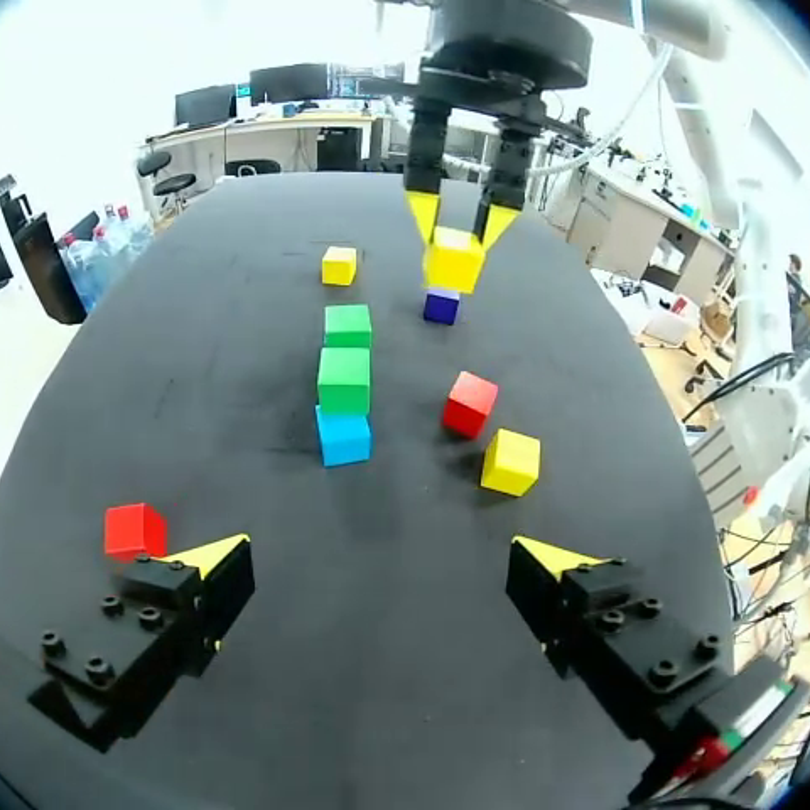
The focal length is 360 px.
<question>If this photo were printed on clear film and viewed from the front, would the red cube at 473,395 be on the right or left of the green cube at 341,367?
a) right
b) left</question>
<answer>a) right</answer>
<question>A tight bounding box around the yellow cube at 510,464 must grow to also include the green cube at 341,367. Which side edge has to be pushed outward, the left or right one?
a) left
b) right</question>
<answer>a) left</answer>
